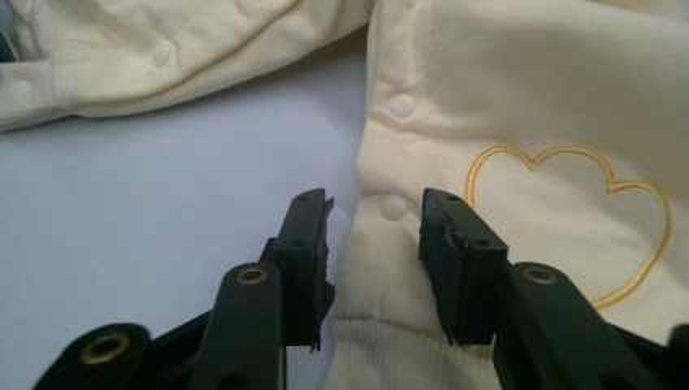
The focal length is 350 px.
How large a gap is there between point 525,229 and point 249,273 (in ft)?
0.297

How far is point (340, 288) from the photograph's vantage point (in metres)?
0.094

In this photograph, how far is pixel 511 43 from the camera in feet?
0.357

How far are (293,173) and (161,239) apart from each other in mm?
52

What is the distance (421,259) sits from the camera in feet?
0.322

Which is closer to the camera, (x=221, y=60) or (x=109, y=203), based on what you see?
(x=109, y=203)

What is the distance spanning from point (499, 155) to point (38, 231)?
16.6 centimetres

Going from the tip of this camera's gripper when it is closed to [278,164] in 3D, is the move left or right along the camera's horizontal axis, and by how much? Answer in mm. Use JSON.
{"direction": "left", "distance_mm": 34}

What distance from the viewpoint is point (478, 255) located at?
0.233 feet

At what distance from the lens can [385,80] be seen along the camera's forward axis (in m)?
0.128

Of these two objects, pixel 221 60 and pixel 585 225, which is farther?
pixel 221 60

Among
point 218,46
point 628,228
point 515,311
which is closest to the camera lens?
point 515,311

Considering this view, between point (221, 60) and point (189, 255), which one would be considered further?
point (221, 60)

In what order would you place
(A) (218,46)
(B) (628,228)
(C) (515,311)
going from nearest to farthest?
(C) (515,311)
(B) (628,228)
(A) (218,46)

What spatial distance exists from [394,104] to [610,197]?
7.9cm

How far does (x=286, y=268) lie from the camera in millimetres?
72

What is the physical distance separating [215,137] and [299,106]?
0.039 metres

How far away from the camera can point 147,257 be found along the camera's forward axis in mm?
117

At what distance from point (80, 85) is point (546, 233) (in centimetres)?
18.3

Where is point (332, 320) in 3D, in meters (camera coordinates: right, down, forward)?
(-0.003, 0.032, 0.091)

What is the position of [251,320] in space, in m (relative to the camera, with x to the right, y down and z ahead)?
(-0.015, 0.020, 0.056)

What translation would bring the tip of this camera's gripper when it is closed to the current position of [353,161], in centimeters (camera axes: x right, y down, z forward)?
(-0.5, -1.9, 2.4)

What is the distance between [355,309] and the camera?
91 millimetres

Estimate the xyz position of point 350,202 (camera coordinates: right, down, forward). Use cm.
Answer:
(0.2, 0.2, 11.5)

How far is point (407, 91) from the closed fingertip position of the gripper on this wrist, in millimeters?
50

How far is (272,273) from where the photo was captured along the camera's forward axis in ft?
0.222

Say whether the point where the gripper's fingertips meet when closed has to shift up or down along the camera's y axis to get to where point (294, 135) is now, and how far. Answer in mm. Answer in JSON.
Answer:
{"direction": "up", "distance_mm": 31}
